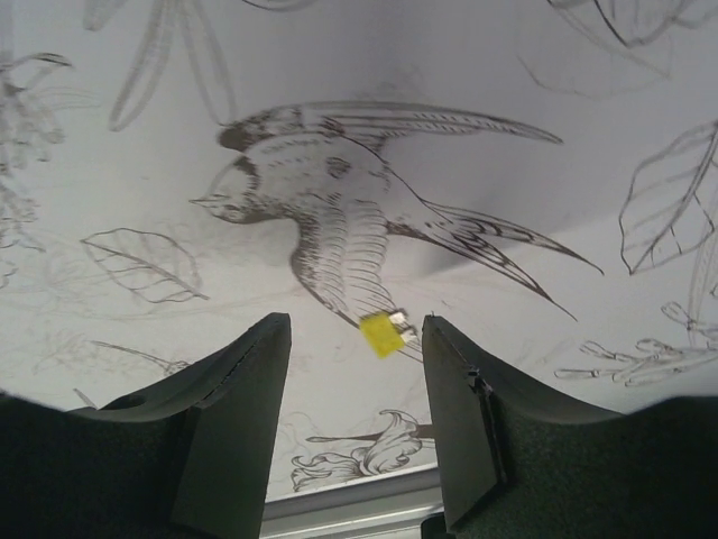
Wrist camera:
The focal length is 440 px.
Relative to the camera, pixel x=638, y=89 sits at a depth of 13.0 cm.
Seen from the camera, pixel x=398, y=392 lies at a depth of 20.1 cm.
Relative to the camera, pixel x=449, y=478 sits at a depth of 11.0 cm.
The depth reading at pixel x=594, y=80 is 12.9 cm.
